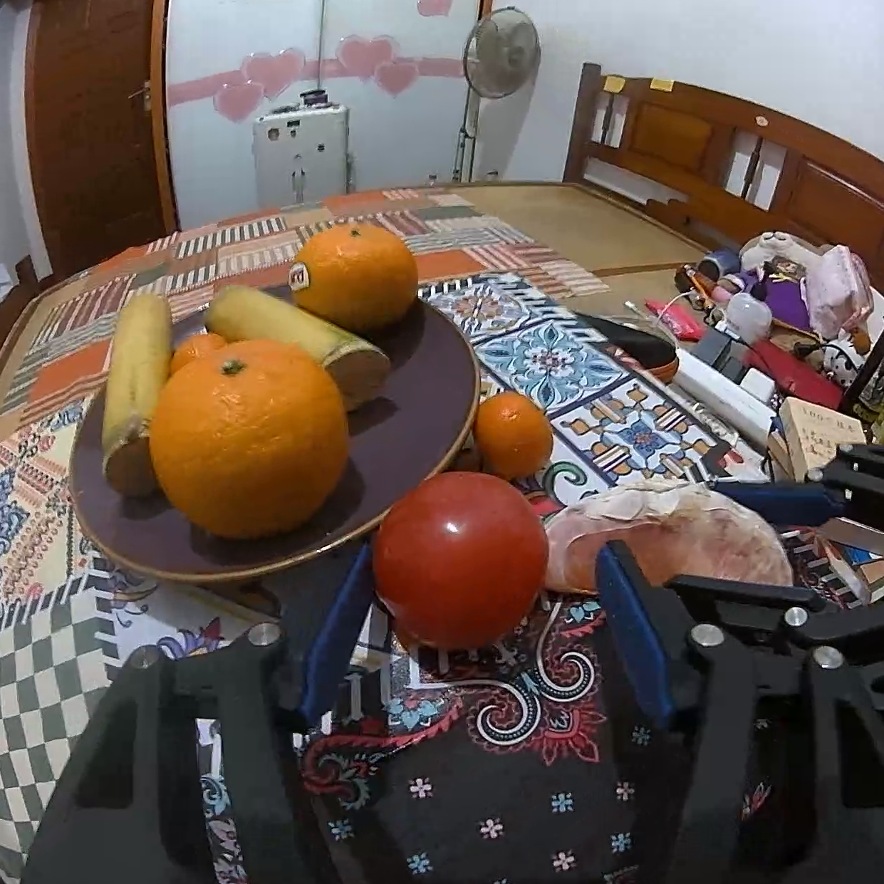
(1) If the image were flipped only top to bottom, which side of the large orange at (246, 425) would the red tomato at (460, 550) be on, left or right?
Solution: right
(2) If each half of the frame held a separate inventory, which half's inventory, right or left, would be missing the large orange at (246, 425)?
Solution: right
